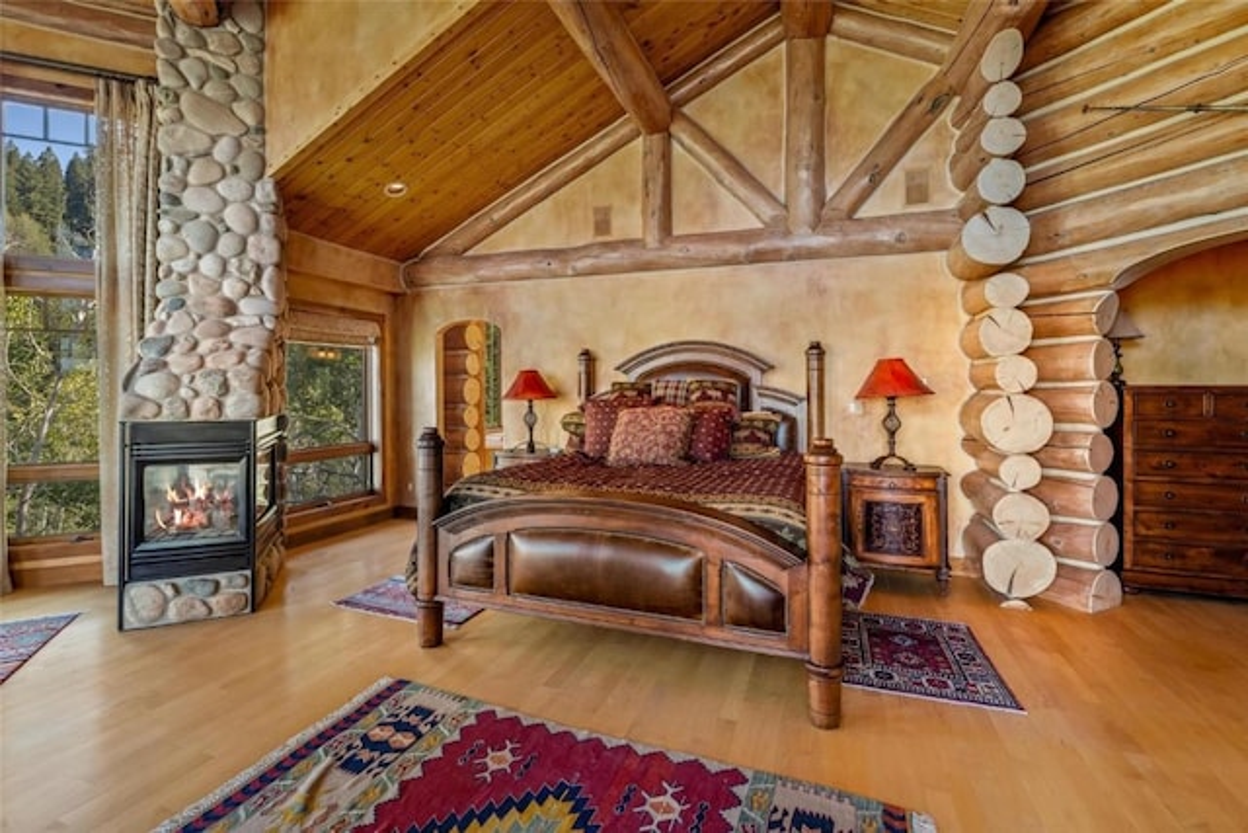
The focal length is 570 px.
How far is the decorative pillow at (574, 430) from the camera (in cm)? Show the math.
Endpoints: (571, 411), (576, 451)
Actual size ≈ 34.2 cm
Apparent size = √((576 - 571)² + (451 - 411)²) = 40 px
Distance from the camera = focal length · actual size / apparent size = 570 · 34.2 / 40 = 487.4 cm
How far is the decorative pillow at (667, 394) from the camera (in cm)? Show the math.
Endpoints: (650, 392), (687, 392)
Actual size ≈ 30.6 cm
Apparent size = 687 - 650 = 37 px
Distance from the camera = focal length · actual size / apparent size = 570 · 30.6 / 37 = 471.4 cm
